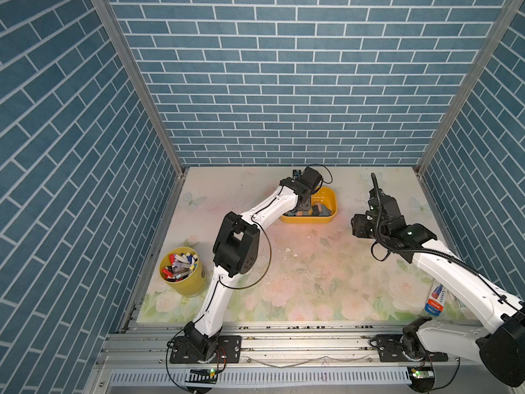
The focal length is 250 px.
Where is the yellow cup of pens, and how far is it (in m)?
(180, 267), 0.806 m
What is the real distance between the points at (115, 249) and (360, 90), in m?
1.01
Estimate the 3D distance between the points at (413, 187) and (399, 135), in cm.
25.2
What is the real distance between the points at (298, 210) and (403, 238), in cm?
40.1
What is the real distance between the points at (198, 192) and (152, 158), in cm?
23.1
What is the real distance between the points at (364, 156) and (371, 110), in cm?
25.3
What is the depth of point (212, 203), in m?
1.10
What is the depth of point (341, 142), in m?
1.15
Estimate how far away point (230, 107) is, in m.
1.01
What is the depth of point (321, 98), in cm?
98.2
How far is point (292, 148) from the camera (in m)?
1.18
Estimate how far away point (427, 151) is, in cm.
118.7
